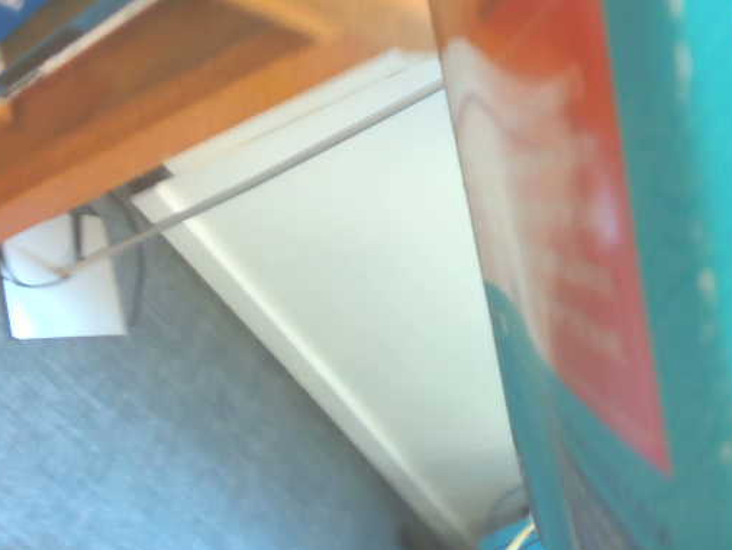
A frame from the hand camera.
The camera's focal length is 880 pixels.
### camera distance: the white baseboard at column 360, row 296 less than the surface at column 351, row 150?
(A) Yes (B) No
B

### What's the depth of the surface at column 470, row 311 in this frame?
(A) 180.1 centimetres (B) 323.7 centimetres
A

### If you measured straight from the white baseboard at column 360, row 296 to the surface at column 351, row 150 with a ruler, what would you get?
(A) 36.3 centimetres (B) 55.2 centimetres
A

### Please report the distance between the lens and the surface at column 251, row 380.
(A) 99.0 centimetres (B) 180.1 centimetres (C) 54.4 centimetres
B

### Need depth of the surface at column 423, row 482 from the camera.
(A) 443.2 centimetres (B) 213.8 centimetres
B

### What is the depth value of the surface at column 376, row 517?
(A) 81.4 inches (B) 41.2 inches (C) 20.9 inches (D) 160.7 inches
A

